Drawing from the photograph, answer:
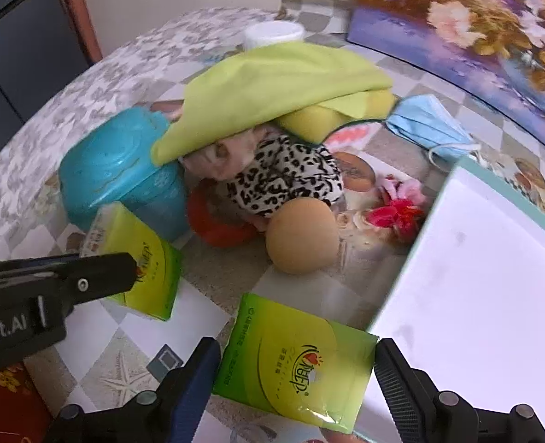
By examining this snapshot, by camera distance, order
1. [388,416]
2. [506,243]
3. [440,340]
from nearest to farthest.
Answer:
[388,416]
[440,340]
[506,243]

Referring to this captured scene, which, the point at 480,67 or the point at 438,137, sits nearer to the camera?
the point at 438,137

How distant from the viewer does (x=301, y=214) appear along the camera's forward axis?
17.5cm

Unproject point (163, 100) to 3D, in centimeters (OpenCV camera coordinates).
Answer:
(-14.1, -16.0, 32.6)

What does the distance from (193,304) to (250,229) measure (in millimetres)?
65

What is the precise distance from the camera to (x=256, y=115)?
153 millimetres

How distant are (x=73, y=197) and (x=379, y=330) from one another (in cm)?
20.8

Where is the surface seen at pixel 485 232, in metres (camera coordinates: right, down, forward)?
(0.180, 0.002, 0.192)

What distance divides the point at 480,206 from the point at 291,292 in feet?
0.613

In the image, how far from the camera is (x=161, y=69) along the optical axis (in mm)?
384

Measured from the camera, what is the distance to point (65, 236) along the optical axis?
0.230m

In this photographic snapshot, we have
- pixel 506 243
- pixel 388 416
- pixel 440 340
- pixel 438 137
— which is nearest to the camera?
pixel 388 416

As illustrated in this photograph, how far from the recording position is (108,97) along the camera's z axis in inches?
14.35

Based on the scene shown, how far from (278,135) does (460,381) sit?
20.9 centimetres

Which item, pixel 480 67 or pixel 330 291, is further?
pixel 480 67

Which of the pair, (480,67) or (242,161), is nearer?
(242,161)

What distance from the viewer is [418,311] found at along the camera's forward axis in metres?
0.166

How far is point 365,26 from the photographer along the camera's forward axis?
35.4 cm

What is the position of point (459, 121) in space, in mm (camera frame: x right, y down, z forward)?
(218, -130, 273)

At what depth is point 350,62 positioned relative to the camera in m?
0.202

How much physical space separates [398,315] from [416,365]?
0.037m

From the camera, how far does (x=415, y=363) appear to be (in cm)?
14.8

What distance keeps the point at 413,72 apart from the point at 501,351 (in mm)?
368
